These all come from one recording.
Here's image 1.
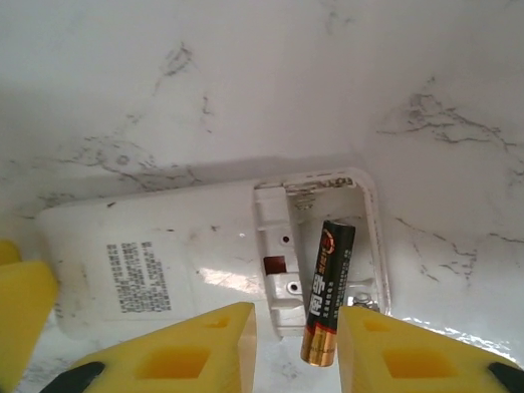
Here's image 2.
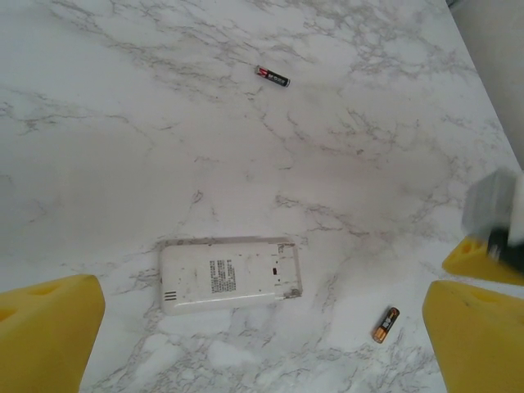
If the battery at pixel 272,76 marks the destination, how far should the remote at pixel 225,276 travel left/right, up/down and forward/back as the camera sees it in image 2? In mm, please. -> 42 mm to the right, 202 mm up, 108 mm forward
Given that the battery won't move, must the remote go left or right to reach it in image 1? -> right
